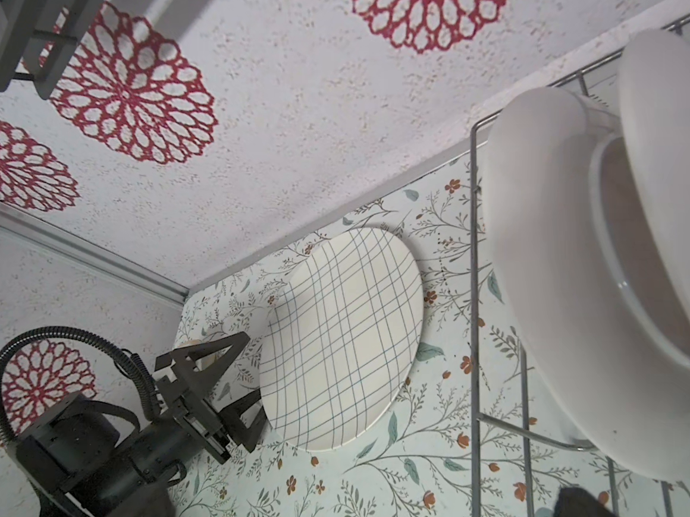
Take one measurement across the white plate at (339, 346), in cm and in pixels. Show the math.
Real span ~ 25.9 cm
Edge pixels: (289, 441), (392, 235)
Span in the image = sqrt((392 - 289)**2 + (441 - 235)**2) = 230 px
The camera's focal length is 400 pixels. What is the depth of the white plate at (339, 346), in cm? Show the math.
Depth = focal length * real span / span in the image = 400 * 25.9 / 230 = 45.0 cm
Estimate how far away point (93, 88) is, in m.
0.48
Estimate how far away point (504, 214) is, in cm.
17.0
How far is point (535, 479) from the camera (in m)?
0.30
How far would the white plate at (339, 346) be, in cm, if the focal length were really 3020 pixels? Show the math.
Depth = focal length * real span / span in the image = 3020 * 25.9 / 230 = 340.1 cm
